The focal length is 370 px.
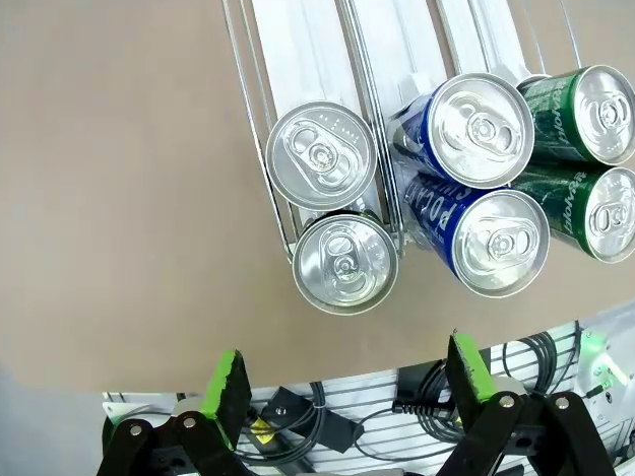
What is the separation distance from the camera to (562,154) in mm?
169

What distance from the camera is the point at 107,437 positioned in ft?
1.682

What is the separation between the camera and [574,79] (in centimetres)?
13.7

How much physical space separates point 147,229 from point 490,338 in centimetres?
33.6

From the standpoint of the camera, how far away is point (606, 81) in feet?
0.430

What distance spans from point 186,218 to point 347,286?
18.5cm

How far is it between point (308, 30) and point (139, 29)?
15.4 cm

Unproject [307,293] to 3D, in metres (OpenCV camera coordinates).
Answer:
(-0.005, 0.028, 0.182)

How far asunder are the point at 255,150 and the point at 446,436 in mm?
512

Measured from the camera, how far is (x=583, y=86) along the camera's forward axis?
134mm

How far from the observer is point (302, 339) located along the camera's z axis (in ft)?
1.074

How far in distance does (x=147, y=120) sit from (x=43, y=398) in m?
1.849

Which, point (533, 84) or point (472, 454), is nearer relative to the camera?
point (472, 454)

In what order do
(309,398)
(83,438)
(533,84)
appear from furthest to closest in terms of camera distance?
(83,438) → (309,398) → (533,84)

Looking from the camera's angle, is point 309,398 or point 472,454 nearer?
point 472,454

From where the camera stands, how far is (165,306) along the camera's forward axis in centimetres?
32.8

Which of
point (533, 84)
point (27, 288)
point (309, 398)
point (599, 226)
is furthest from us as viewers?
point (309, 398)

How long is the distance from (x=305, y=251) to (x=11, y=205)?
1.211ft

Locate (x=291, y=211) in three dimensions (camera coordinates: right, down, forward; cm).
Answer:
(-2.2, -2.2, 30.0)

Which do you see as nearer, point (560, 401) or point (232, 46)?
point (560, 401)

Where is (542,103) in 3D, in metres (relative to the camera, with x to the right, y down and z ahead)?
(0.124, -0.075, 0.168)

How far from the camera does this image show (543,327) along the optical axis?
0.314 m

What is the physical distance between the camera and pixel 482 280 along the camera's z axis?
158 millimetres
